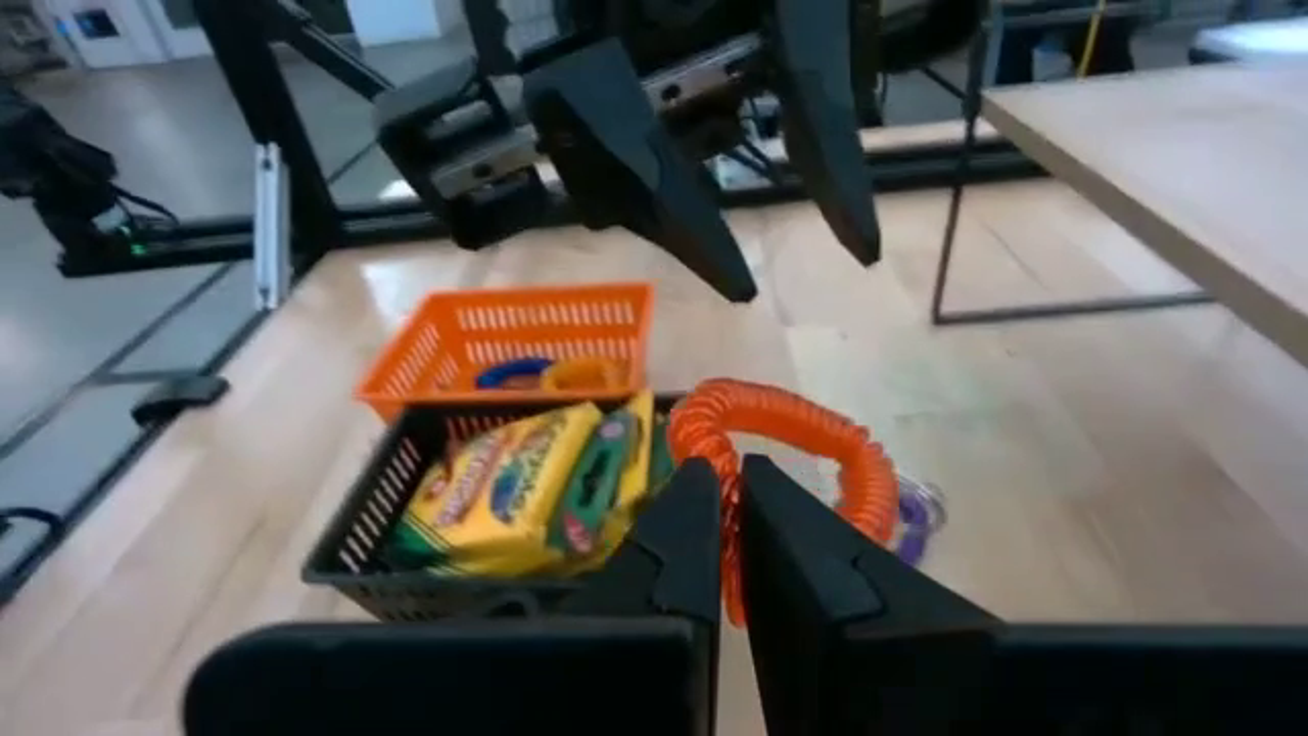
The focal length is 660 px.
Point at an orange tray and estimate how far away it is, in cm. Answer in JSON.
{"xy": [479, 328], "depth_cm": 44.0}
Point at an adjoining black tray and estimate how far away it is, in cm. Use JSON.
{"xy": [397, 593], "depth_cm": 25.9}
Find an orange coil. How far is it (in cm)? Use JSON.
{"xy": [728, 405], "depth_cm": 12.5}
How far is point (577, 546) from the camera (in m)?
0.248
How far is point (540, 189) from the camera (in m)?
0.226
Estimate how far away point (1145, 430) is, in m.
0.343
